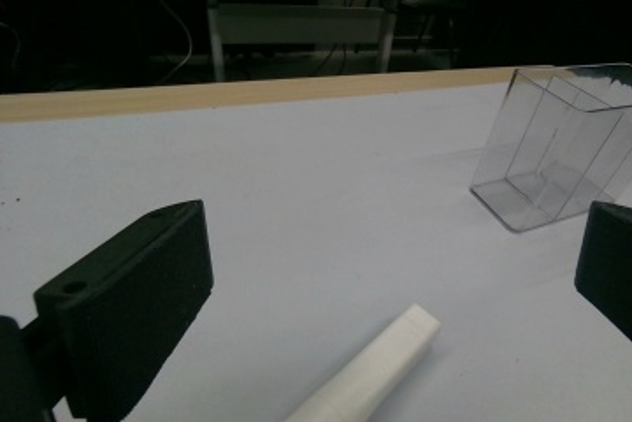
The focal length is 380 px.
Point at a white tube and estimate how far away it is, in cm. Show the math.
Pixel: (344, 401)
Edges: (352, 360), (385, 397)
Size in pixels = √((385 − 352)² + (397 − 360)²) = 50 px
Real size ≈ 2.1 cm
Depth = focal length × real size ÷ size in pixels = 380 × 2.1 ÷ 50 = 16.0 cm
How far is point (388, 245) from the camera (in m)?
0.259
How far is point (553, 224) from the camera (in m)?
0.304
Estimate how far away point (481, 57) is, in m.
1.618
